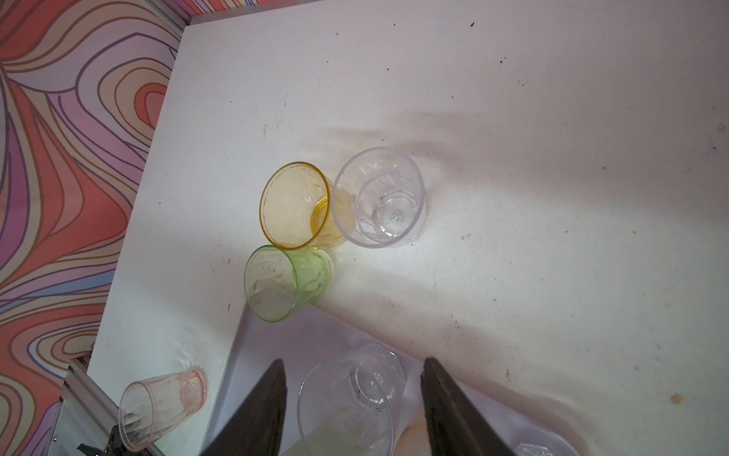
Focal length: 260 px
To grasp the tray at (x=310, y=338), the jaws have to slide left.
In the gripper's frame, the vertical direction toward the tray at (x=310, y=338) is down.
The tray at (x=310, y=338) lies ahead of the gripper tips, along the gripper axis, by 16.6 cm.
